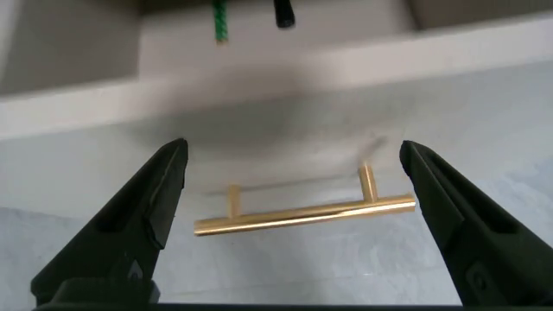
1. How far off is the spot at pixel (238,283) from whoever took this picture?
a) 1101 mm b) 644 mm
b
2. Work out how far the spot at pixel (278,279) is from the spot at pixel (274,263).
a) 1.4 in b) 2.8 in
a
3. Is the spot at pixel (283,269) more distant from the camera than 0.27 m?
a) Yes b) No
a
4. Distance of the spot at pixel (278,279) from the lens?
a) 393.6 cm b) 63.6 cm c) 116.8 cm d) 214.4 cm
b
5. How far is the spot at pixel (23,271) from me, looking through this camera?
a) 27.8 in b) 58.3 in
a
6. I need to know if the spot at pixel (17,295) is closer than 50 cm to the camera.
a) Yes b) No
b
